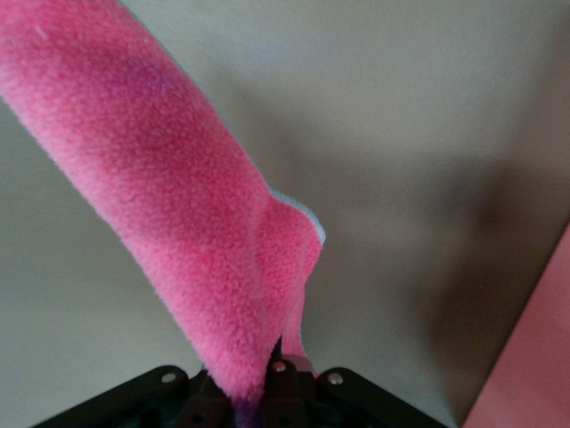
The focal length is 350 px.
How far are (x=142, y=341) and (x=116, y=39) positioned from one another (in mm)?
214

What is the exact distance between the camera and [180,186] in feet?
0.350

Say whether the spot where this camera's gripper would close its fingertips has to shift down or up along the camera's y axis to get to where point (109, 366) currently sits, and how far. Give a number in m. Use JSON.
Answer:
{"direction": "down", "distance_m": 0.055}

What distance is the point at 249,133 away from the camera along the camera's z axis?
0.195 metres

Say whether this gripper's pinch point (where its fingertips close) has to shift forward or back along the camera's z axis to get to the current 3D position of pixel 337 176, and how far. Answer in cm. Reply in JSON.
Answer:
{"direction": "forward", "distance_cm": 3.7}

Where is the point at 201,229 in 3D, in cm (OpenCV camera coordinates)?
(-2.7, 0.5, 10.9)

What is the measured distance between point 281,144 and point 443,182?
96mm

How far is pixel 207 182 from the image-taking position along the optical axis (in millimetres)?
112

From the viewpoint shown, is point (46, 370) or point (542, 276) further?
point (46, 370)

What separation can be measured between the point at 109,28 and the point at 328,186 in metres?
0.134

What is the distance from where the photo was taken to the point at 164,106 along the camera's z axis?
0.347ft

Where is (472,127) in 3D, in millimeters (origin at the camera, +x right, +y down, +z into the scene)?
(102, -48, 188)

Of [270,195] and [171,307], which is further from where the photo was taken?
[270,195]

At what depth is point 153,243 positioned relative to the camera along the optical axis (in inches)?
4.03

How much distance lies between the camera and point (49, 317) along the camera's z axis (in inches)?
9.68

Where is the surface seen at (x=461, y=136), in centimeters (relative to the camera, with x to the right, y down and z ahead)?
(9.7, -4.3, 19.0)

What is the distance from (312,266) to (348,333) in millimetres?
126

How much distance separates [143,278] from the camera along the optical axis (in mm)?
231

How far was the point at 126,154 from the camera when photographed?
98 millimetres

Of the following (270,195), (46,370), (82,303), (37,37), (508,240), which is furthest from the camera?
(46,370)

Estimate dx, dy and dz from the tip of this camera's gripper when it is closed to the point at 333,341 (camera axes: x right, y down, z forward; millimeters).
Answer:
(43, 28, 76)

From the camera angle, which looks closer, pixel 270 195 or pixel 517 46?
pixel 270 195

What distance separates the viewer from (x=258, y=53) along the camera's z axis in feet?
0.595

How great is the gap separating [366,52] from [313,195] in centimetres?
8.2

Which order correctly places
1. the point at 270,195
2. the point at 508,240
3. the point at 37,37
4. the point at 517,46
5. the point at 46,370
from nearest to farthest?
the point at 37,37, the point at 270,195, the point at 517,46, the point at 508,240, the point at 46,370

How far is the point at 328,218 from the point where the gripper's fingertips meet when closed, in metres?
0.082

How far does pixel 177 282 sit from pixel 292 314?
0.059 m
